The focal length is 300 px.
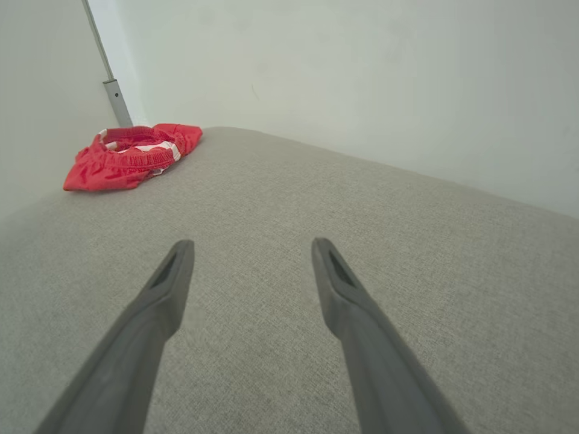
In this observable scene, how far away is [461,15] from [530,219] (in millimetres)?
296

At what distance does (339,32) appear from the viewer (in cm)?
52.9

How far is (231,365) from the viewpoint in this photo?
183 mm

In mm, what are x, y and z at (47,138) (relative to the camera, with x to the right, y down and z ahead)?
(-736, -243, 845)

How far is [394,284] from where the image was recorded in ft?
0.745

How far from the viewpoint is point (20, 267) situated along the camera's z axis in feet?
0.935

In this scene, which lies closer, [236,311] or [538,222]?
[236,311]

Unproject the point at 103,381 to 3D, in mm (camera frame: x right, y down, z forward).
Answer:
(-38, 34, 55)

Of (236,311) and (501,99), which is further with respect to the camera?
(501,99)

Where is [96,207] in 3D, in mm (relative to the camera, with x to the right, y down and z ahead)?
(-243, -13, 353)

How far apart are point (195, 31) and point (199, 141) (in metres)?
0.401

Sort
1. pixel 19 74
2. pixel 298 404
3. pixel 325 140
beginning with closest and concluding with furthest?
pixel 298 404, pixel 325 140, pixel 19 74

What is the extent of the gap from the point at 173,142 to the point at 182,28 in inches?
19.21

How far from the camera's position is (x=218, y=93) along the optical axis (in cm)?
78.3

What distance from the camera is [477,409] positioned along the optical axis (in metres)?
0.157

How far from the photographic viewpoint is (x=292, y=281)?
23.2 cm

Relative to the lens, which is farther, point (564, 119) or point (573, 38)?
point (564, 119)

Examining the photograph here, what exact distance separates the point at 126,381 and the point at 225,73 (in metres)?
0.789

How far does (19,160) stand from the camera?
0.800 m

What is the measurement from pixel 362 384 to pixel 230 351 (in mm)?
143

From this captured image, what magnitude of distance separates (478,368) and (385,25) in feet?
1.610

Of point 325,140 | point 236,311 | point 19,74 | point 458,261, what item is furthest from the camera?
point 19,74

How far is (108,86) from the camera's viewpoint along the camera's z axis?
0.939 metres
